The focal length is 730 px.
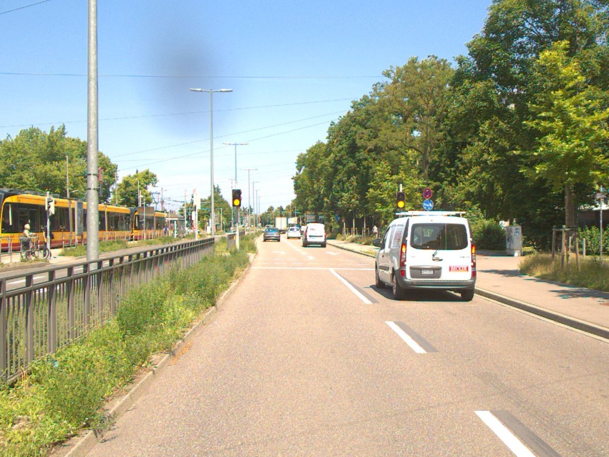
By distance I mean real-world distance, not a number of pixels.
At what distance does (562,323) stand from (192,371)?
6933 mm

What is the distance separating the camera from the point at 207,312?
12.3m

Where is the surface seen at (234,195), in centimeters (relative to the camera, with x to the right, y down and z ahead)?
(-314, -139, 3273)

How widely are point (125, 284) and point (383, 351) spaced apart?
4234 mm

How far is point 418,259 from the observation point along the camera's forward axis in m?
15.3

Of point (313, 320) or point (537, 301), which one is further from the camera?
point (537, 301)

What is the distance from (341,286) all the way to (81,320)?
11.0 m

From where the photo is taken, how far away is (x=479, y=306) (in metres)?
14.6

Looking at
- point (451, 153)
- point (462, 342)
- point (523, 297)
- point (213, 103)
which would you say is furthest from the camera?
point (451, 153)

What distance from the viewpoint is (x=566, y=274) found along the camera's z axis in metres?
19.5

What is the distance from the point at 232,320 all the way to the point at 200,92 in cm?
3007

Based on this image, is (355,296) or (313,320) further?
(355,296)

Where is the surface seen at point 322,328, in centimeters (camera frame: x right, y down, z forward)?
(28, 146, 1121)

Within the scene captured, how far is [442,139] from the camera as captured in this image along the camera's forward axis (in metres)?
62.5

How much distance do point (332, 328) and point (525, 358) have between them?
3.40m

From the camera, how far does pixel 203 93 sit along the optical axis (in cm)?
4074

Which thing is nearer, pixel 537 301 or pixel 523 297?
pixel 537 301

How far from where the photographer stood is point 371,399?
21.4ft

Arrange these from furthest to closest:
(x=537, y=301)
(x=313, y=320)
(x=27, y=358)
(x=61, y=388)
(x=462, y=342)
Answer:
(x=537, y=301)
(x=313, y=320)
(x=462, y=342)
(x=27, y=358)
(x=61, y=388)

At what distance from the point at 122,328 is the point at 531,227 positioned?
102 ft

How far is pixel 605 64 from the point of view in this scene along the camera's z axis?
34366mm

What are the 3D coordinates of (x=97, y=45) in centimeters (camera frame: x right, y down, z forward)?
(-302, -254, 1076)

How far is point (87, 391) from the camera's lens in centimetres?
521
